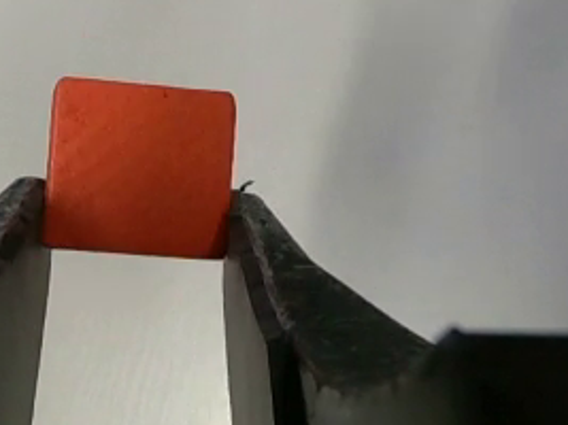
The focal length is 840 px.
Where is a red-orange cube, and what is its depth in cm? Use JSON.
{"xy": [143, 158], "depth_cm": 13.4}
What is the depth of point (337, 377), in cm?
6.7
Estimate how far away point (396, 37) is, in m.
0.365
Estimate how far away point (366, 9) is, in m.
0.371
